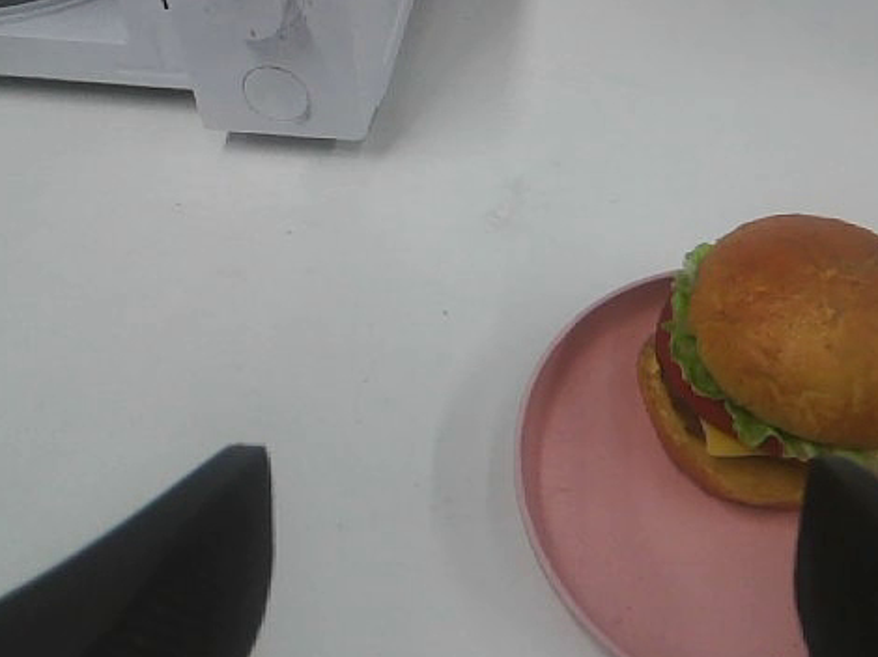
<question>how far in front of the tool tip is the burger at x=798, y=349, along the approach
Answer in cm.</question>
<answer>That'd be 20.1 centimetres.</answer>
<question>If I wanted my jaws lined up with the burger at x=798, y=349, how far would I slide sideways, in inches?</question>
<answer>3.8 inches right to line up with the burger at x=798, y=349.</answer>
